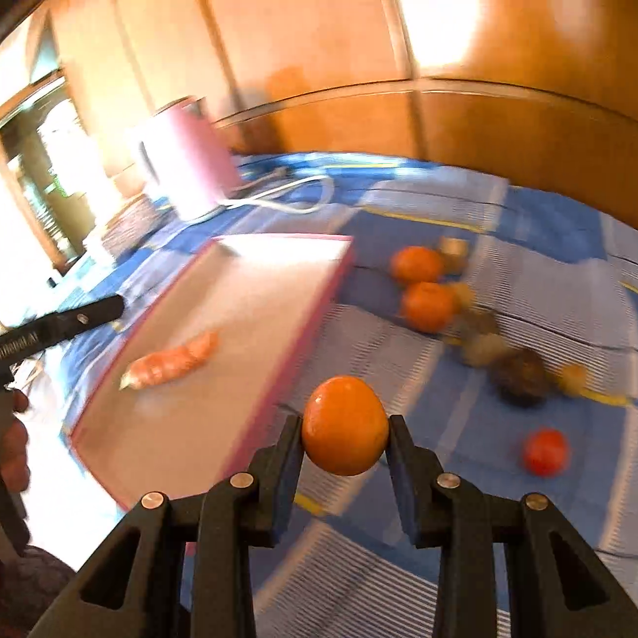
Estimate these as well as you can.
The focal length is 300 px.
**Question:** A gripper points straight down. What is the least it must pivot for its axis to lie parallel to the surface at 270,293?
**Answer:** Around 89 degrees

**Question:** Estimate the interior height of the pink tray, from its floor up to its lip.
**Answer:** Around 2.7 centimetres

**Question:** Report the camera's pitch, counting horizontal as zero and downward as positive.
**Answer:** Around 44 degrees

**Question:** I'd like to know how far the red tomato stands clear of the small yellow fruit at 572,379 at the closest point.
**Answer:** Around 3.5 centimetres

